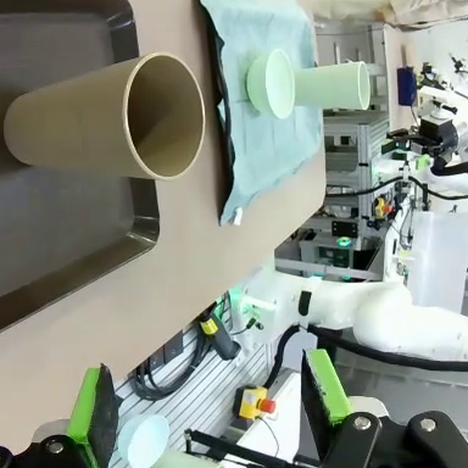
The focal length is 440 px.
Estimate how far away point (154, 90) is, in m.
0.349
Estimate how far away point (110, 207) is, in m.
0.542
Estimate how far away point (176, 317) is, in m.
0.717
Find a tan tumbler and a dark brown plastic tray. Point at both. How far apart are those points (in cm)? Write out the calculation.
Tan tumbler: pixel (90, 127), depth ≈ 29.9 cm
Dark brown plastic tray: pixel (49, 230), depth ≈ 45.7 cm
Offset across the image ≈ 10.9 cm
Depth offset = 45.7 - 29.9 = 15.8 cm
Total distance = √(offset across the image² + depth offset²) = √(10.9² + 15.8²) = 19.2 cm
